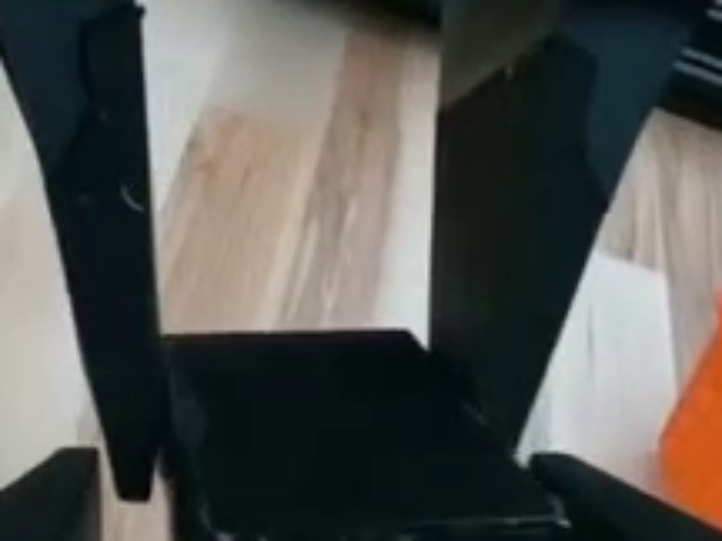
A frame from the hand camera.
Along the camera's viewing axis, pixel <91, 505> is 0.09m out.
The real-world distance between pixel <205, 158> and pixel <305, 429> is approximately 0.26m.
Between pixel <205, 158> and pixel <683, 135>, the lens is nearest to pixel <205, 158>.
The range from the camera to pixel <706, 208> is 0.44m.
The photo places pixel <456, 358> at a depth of 0.13m.
